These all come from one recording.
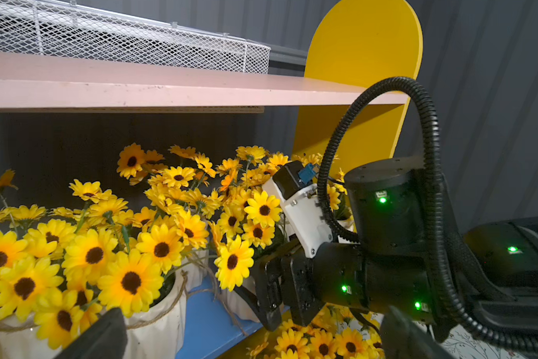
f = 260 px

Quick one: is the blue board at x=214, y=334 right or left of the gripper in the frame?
left
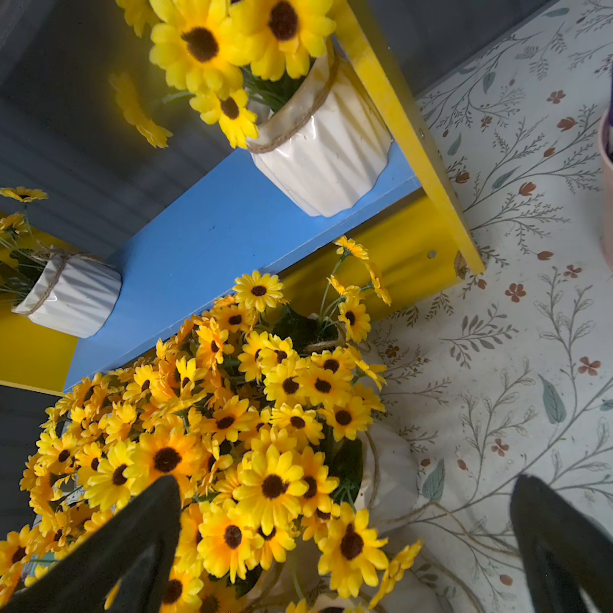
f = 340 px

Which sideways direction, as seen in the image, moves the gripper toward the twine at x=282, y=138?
left
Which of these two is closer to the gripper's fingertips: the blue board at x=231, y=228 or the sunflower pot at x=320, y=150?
the sunflower pot
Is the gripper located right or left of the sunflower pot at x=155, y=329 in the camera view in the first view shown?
right
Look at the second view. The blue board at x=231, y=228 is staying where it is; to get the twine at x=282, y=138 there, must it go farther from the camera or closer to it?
farther
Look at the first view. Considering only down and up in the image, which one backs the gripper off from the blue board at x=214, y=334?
up
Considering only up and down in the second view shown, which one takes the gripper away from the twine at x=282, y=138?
down
